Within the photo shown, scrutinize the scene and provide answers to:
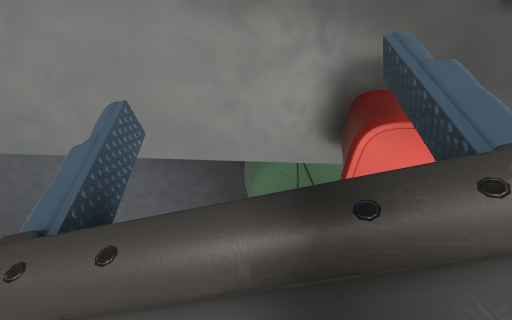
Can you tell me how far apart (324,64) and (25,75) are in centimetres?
22.2

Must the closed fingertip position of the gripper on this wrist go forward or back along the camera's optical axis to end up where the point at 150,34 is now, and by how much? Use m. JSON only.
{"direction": "forward", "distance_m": 0.086}

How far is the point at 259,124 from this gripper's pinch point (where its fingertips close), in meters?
0.137

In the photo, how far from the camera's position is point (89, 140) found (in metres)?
0.130

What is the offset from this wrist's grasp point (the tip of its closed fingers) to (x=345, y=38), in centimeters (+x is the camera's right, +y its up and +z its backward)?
(6.5, 5.5, -9.1)

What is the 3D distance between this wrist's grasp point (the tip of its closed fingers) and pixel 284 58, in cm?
11.1

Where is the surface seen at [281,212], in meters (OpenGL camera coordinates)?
(0.005, -0.010, -0.064)

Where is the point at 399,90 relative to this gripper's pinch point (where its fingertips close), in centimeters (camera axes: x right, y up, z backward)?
(5.4, -0.5, 2.4)

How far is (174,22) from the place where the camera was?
0.230m

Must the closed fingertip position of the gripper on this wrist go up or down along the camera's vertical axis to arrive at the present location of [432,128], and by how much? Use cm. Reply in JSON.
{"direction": "down", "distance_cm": 2.2}

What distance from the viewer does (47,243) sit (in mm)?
74

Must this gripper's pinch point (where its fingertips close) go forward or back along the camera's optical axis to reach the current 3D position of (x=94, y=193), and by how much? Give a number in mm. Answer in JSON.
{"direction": "back", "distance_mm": 33}

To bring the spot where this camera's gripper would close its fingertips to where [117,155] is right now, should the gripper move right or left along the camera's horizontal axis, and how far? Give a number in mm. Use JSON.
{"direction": "left", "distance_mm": 53}

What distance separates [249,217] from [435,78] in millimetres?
77

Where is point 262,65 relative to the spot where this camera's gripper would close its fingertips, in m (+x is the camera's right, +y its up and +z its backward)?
(0.006, 0.039, -0.103)

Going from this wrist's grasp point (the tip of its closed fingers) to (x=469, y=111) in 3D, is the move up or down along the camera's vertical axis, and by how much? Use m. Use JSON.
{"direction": "down", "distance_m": 0.018}

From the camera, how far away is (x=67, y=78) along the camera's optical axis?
0.836 ft

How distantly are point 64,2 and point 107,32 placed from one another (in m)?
0.029

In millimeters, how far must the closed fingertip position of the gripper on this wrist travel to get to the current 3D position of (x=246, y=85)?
116

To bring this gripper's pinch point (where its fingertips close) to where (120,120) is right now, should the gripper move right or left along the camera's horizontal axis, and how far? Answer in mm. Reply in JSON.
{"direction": "left", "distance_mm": 55}
